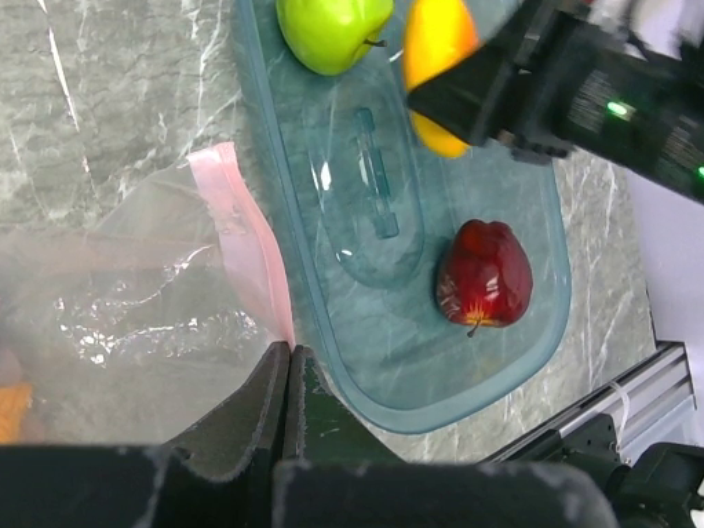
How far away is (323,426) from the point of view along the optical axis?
8.8 centimetres

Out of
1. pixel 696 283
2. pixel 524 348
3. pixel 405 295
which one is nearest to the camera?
pixel 405 295

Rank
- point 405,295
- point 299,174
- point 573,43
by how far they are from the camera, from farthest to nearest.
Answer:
point 405,295 > point 299,174 > point 573,43

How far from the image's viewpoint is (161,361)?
0.336 metres

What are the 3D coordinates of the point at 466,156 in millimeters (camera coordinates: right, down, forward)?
(105, -99, 512)

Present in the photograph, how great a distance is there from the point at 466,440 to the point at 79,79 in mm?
417

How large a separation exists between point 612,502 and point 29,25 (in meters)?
0.557

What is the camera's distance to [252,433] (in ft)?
0.274

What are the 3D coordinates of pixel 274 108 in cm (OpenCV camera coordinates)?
(-5.7, -11.4, 39.9)

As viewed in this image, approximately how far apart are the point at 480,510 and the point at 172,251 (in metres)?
0.340

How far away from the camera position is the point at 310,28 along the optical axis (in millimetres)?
360

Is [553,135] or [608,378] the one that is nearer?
[553,135]

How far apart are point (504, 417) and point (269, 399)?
0.466m

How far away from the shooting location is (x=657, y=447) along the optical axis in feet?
1.567

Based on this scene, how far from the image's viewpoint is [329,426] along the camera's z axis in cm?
8.8

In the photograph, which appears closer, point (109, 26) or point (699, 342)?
point (109, 26)

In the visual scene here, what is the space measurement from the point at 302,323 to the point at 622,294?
433 mm

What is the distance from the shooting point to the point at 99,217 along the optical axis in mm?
323

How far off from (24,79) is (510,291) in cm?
36.4

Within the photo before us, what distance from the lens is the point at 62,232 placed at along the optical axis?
0.310m

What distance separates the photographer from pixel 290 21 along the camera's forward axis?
365 mm

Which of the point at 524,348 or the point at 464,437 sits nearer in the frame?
the point at 464,437

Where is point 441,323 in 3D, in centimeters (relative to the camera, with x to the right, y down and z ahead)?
(7.8, 5.3, 47.9)
